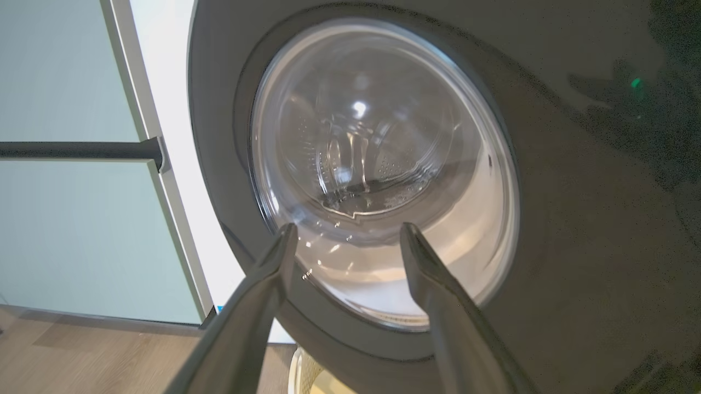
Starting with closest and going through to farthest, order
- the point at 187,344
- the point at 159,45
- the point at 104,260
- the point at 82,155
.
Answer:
the point at 159,45
the point at 82,155
the point at 104,260
the point at 187,344

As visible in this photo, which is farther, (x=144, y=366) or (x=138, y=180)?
(x=144, y=366)

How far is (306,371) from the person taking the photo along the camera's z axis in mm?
466

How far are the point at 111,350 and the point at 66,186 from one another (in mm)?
452

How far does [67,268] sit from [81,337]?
271mm

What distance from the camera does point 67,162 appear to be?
0.404 meters

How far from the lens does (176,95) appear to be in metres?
0.348

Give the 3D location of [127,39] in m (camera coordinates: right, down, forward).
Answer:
(-0.273, -0.186, 0.314)

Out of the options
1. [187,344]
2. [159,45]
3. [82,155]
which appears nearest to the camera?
[159,45]

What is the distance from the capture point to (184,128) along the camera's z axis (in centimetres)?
37.1

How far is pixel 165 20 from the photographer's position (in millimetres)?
306

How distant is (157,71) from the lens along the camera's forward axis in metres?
0.334

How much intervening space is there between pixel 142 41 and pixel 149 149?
0.154 metres

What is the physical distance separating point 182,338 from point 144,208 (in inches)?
16.02

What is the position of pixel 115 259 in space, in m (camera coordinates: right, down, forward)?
(-0.452, 0.132, 0.499)

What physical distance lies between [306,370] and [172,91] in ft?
1.601

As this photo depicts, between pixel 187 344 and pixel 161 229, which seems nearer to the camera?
pixel 161 229

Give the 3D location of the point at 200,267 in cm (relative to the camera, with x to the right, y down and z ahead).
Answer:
(-28.5, 14.7, 50.6)

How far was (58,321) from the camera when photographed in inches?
27.03

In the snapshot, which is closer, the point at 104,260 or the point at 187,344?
the point at 104,260

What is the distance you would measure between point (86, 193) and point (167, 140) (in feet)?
0.664

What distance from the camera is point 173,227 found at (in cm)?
45.9

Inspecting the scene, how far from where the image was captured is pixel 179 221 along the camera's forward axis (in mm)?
455
